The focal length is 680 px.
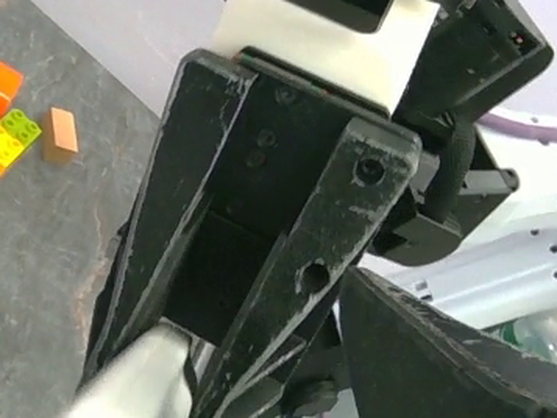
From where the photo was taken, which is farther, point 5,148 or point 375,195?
point 5,148

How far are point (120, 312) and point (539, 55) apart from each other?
195mm

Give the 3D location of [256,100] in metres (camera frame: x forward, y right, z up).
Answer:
(0.201, -0.007, 0.032)

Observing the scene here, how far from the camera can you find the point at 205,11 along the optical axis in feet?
2.44

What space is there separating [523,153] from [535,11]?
383 mm

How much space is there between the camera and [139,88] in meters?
0.80

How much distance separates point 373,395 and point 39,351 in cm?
42.8

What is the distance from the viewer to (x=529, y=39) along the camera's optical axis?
259mm

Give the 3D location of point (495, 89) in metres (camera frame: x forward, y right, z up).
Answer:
(0.296, 0.086, 0.049)

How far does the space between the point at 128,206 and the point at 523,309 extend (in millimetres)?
360

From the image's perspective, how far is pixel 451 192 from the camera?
1.059 feet

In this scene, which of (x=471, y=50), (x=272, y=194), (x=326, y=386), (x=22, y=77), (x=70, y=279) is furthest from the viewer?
(x=22, y=77)

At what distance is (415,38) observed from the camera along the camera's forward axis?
20.0 cm

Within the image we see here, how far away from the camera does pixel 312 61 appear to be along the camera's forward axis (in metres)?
0.20

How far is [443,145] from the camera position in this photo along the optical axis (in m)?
0.31

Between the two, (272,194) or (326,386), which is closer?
(272,194)

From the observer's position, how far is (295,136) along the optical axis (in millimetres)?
203

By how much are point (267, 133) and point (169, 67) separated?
0.61m

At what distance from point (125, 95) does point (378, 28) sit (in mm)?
607

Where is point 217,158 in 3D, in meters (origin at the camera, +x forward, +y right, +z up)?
(0.199, -0.019, 0.015)

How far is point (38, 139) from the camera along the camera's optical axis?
622 mm

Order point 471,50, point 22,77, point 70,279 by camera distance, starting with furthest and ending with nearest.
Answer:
point 22,77, point 70,279, point 471,50

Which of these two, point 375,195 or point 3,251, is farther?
point 3,251
